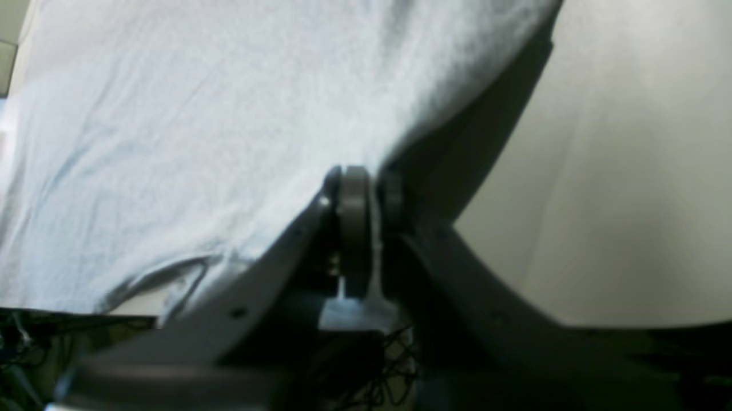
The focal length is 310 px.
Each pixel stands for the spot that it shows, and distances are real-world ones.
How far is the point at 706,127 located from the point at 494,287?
0.399 feet

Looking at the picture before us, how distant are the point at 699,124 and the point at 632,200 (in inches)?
1.39

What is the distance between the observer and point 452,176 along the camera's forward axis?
5.48 inches

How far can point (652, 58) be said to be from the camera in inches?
4.84

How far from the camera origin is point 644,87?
12.4 centimetres

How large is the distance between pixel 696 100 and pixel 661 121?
0.01 m

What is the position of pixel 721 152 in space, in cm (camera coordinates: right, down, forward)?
(13.0, -2.0, 11.2)

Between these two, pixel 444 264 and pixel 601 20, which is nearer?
pixel 444 264

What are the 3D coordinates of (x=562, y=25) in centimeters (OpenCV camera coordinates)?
(8.7, -8.1, 13.9)

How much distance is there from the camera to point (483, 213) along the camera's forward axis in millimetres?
137

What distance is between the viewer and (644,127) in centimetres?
12.1

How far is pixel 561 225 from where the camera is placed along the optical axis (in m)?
0.13

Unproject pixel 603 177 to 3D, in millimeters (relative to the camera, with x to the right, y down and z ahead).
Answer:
(97, -12, 128)

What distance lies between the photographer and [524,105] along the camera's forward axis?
0.435ft

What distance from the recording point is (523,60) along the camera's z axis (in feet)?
0.43

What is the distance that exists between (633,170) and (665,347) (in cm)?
6.9

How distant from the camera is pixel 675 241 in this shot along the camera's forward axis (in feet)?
0.38

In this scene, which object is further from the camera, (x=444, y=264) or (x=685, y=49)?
(x=685, y=49)

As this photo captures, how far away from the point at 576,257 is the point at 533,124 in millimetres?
59
